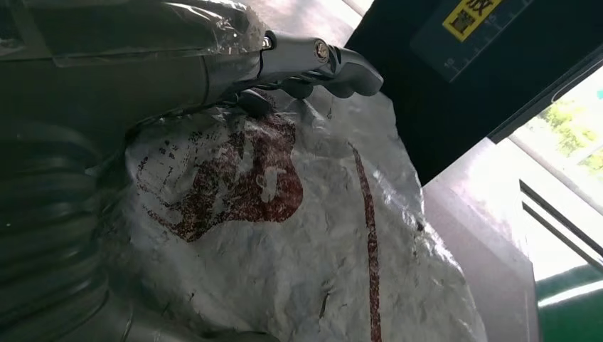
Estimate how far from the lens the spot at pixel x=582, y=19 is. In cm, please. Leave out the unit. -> 21.3
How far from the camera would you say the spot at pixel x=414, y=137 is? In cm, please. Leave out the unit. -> 30.7
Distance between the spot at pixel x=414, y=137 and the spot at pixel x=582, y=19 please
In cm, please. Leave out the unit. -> 14.4
